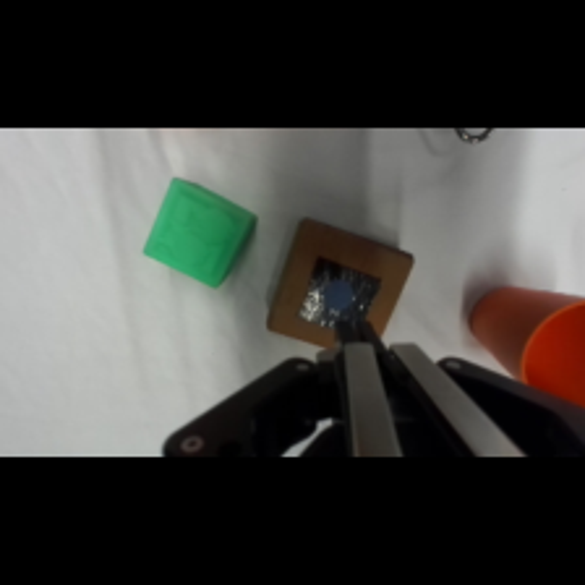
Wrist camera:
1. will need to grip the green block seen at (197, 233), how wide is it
2.3 inches
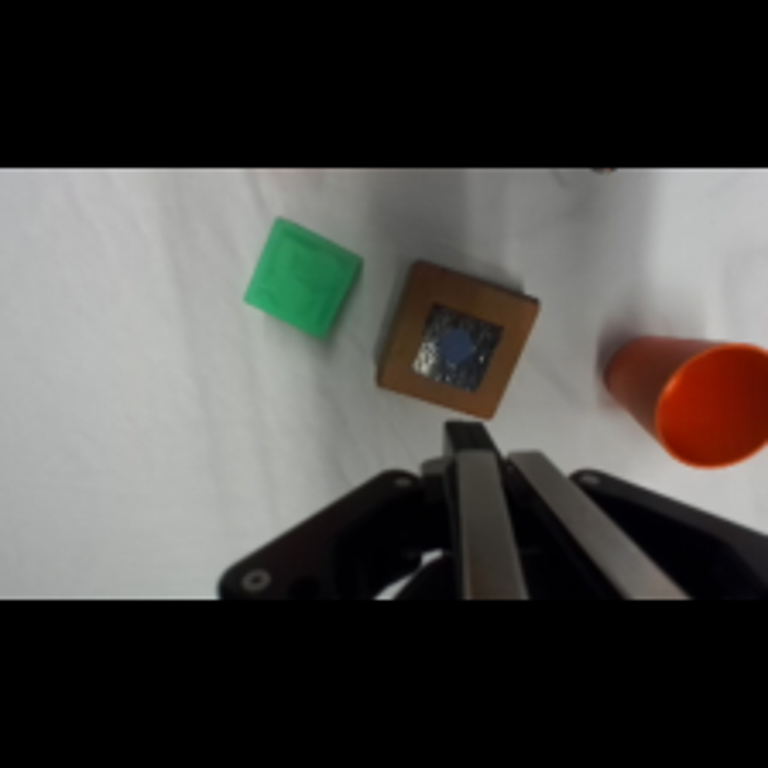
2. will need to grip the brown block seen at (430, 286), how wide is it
3.5 inches
